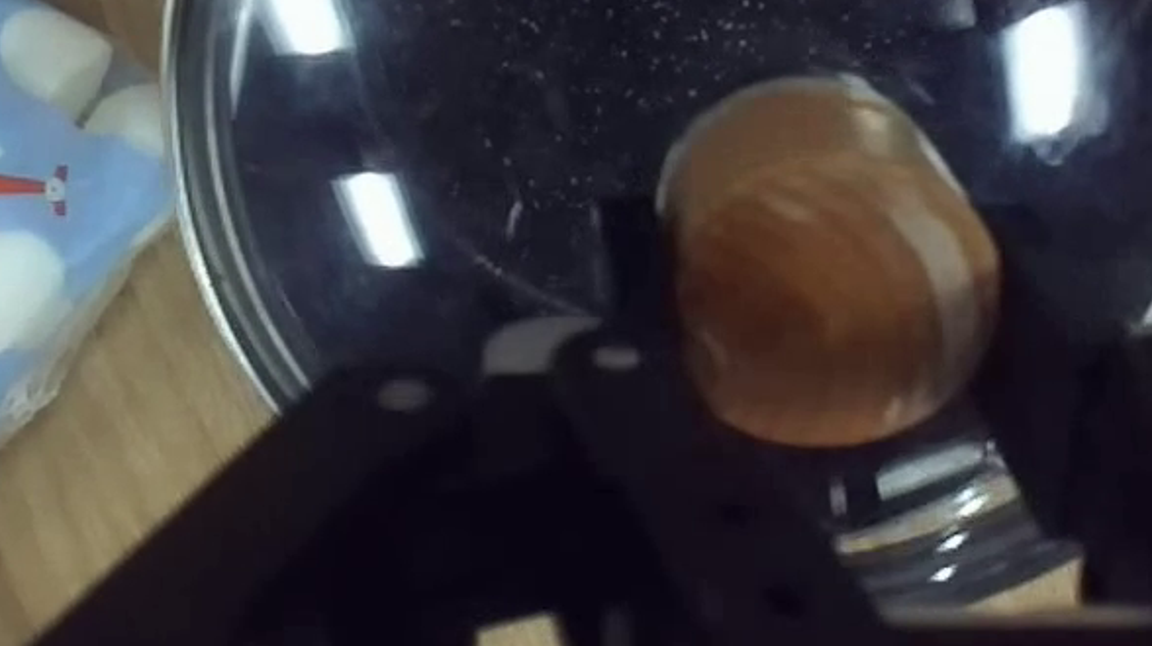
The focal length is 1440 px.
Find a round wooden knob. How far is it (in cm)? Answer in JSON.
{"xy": [831, 243], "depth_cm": 14.3}
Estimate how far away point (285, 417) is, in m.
0.12
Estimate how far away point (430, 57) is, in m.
0.19
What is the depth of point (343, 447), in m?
0.11
